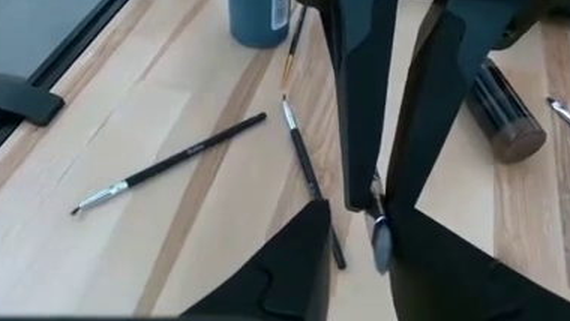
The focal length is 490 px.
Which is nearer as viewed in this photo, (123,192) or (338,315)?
(338,315)

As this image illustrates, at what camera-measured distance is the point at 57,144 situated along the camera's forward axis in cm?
33.0

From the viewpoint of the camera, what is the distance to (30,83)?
14.09 inches

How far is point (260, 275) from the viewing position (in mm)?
71

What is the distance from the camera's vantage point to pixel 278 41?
0.396 m

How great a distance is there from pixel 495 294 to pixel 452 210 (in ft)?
0.835

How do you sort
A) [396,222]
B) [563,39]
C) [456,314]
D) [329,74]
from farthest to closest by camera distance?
[563,39] → [329,74] → [396,222] → [456,314]

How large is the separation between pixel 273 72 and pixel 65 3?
1.682 meters

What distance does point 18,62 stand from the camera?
1.588 m

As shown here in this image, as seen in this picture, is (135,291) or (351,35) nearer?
(351,35)

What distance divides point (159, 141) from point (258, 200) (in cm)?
8.2

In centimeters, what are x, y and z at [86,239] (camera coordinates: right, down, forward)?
(-11.3, 4.5, 28.8)

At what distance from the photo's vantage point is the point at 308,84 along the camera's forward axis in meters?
0.372

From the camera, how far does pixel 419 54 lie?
128 millimetres

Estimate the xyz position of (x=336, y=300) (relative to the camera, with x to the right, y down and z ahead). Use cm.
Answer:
(2.9, 7.6, 26.9)

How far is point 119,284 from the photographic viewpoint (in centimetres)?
27.2

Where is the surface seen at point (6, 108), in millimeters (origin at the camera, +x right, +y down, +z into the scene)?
(-187, -35, 338)

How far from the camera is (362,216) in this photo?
0.302 m

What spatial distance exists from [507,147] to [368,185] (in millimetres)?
240

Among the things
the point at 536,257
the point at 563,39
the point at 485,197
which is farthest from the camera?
the point at 563,39

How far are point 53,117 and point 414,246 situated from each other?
319 mm

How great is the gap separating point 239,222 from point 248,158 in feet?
0.161

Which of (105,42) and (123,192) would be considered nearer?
(123,192)
